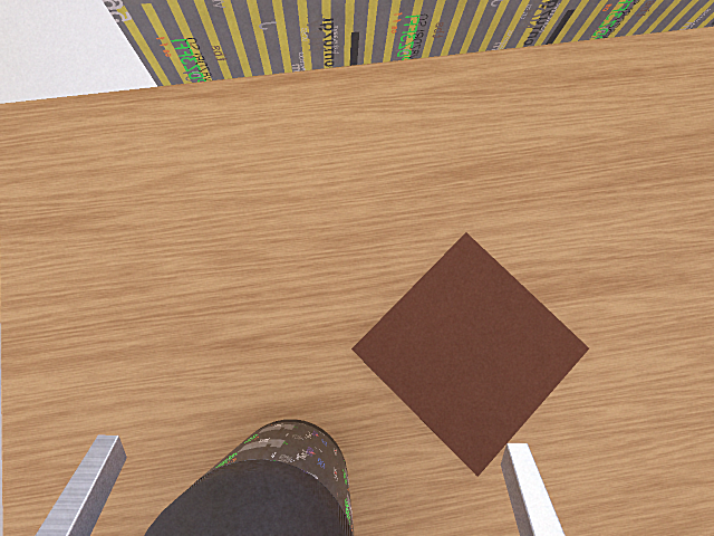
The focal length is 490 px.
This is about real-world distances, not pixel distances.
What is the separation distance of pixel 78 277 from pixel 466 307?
245 millimetres

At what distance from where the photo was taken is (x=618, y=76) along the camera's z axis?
0.349 m

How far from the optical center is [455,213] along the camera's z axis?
32.4 cm

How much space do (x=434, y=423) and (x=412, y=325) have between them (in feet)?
0.198

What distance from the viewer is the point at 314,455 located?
20.7 cm

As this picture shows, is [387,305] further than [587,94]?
No

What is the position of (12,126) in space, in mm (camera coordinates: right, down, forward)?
(-228, -93, 323)

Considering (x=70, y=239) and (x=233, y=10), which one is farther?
(x=233, y=10)

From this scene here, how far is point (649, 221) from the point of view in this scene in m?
0.329

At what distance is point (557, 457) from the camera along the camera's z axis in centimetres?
29.7

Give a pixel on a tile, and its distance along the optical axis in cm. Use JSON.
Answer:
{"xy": [471, 352], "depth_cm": 30.5}

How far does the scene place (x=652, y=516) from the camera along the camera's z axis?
0.293m

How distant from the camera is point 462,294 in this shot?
311 mm

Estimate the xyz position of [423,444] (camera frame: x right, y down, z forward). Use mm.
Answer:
(40, 107, 295)

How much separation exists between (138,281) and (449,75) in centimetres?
25.1

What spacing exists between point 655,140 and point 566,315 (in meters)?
0.143

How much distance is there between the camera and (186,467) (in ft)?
0.942

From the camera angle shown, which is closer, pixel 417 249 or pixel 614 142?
pixel 417 249
